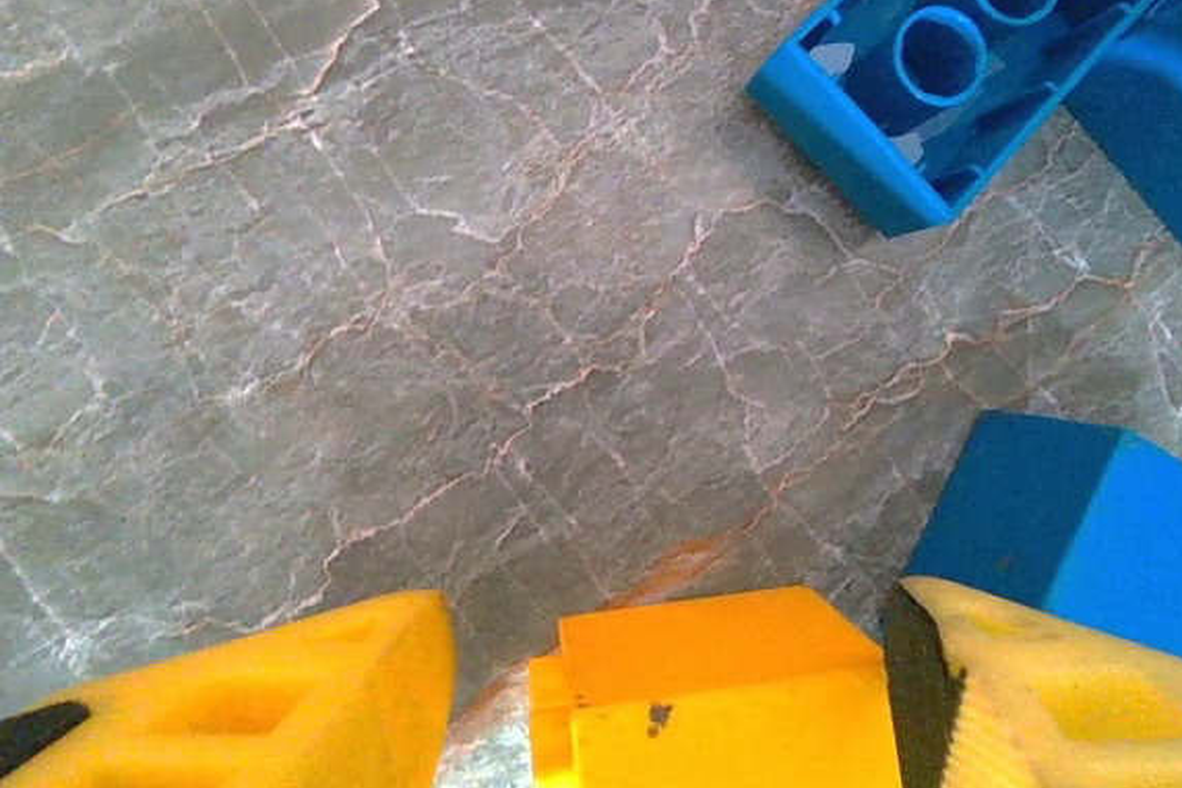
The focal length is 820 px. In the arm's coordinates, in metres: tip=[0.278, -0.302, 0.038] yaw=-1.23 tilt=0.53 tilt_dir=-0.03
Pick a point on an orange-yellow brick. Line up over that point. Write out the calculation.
Orange-yellow brick: pixel (703, 698)
Spot straight below the gripper: (625, 569)
Error right in the picture ≈ 0.003 m
Error up in the picture ≈ -0.006 m
Picture right, in the arm's axes = (cos(yaw), sin(yaw)) = (cos(-1.23), sin(-1.23)) = (0.334, -0.942)
Picture up, in the arm's axes = (-sin(yaw), cos(yaw)) = (0.942, 0.334)
Move = error right * picture right + error up * picture up = 0.003 * (0.334, -0.942) + (-0.006) * (0.942, 0.334) = (-0.005, -0.005) m
Goal = tip + move = (0.278, -0.302) + (-0.005, -0.005) = (0.273, -0.307) m
Distance to move = sqrt((-0.005)^2 + (-0.005)^2) = 0.007 m
Already lined up (within 0.02 m)? 0.007 < 0.02, so yes
